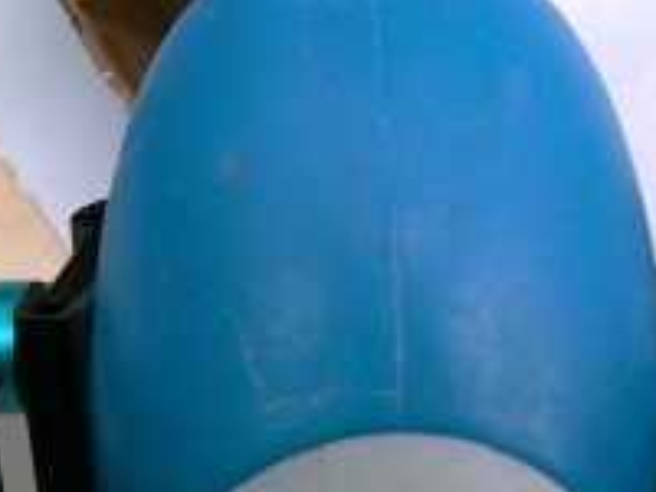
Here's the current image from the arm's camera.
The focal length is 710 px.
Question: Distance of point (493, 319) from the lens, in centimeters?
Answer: 7.0 cm.

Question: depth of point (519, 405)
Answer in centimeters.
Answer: 6.9 cm.

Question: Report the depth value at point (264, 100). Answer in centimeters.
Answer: 7.7 cm.

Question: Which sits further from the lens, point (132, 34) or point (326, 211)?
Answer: Point (132, 34).

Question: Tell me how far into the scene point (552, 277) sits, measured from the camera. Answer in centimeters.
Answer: 7.4 cm.

